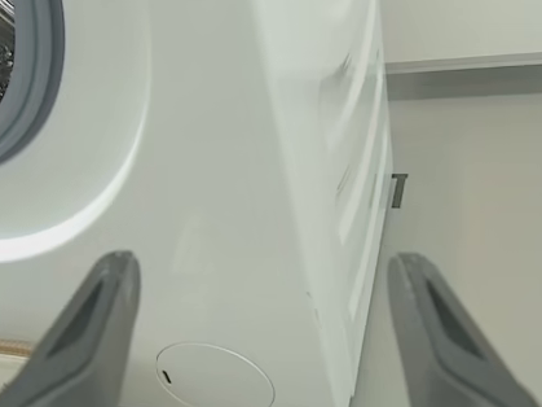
If you stretched a string from the surface at (163,36) straight to the surface at (75,143), how long would it be, in centimetres? Round it.
Approx. 13 cm.
If you stretched a string from the surface at (467,53) straight to the surface at (282,170), how long would it be, in centimetres? Round it.
Approx. 70 cm.
If you stretched a string from the surface at (170,331) straight to the surface at (349,289), how long would it be, in centimetres? Round it.
Approx. 17 cm.
Tell me how far into the scene the surface at (467,53) sits, measured from the camera. (Unit: centimetres) Round it.
Approx. 100 cm.
Can you tell me whether the surface at (163,36) or the surface at (170,331) is closer to the camera?
The surface at (163,36).
In this picture, how far from the camera is the surface at (282,170), in centimetres? Round it.
Approx. 40 cm.
Does the surface at (75,143) sit beyond the 30 cm mark from the camera?
Yep.
Guess how far the surface at (349,289) is from the lens. (Unit: centimetres) Round it.
Approx. 58 cm.
